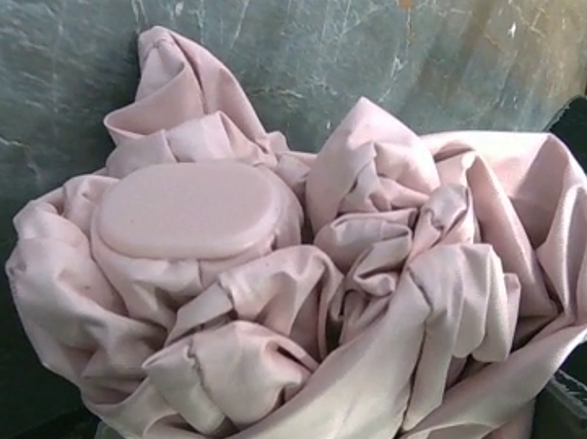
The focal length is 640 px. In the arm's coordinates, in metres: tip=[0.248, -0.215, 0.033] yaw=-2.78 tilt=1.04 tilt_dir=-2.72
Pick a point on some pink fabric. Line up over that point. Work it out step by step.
Pink fabric: at (363, 366)
Spot straight below the gripper: (221, 314)
Error right in the picture ~ -0.029 m (as if seen from straight overhead; perspective puts the point's pixel right of the landing spot)
Error up in the picture ~ 0.051 m (as if seen from straight overhead; perspective puts the point's pixel below the landing spot)
Picture right, in the arm's axes = (cos(yaw), sin(yaw)) = (cos(-2.78), sin(-2.78)) = (-0.935, -0.354)
Picture up, in the arm's axes = (-sin(yaw), cos(yaw)) = (0.354, -0.935)
Move = error right * picture right + error up * picture up = -0.029 * (-0.935, -0.354) + 0.051 * (0.354, -0.935) = (0.045, -0.037) m
Goal = tip + move = (0.248, -0.215) + (0.045, -0.037) = (0.293, -0.252) m
Length of the move = sqrt(0.045**2 + (-0.037)**2) = 0.058 m
Lined up before the move (within 0.02 m)? 0.058 >= 0.02, so no
